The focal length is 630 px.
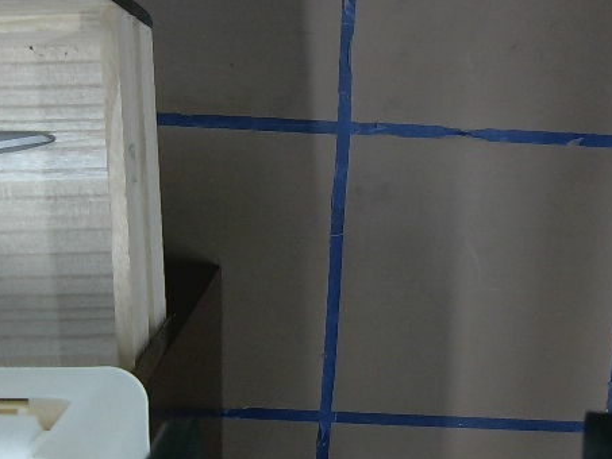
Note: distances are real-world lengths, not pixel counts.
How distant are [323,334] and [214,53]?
234 mm

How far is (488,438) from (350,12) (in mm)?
360

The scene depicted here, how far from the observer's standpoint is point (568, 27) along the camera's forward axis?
0.446 meters

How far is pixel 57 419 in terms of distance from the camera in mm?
260

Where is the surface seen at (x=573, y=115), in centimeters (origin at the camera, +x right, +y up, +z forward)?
(20.2, 8.6, 46.1)

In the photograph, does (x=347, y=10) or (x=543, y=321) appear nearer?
(x=347, y=10)

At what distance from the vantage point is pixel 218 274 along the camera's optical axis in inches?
19.44

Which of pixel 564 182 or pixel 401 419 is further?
pixel 401 419

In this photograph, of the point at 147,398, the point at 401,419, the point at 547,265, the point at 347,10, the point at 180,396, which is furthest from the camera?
the point at 401,419

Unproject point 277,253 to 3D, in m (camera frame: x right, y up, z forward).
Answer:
(-0.022, -0.018, 0.495)

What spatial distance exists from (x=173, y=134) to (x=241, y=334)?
166 mm

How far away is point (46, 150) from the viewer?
367mm

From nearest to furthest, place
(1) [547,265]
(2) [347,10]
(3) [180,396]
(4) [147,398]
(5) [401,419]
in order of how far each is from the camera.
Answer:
1. (4) [147,398]
2. (3) [180,396]
3. (2) [347,10]
4. (1) [547,265]
5. (5) [401,419]

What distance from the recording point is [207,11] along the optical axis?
0.455m

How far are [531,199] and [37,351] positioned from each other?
0.358 metres

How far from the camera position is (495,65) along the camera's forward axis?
45.5 centimetres

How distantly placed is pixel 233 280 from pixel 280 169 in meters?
0.096

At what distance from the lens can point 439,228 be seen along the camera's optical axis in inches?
19.09

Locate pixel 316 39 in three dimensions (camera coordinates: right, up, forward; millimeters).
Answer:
(8, 139, 456)

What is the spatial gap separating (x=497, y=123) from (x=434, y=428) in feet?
0.837

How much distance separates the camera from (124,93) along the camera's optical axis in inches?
12.27

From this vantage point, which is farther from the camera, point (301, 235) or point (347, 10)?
point (301, 235)

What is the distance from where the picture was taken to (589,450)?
5.49 inches
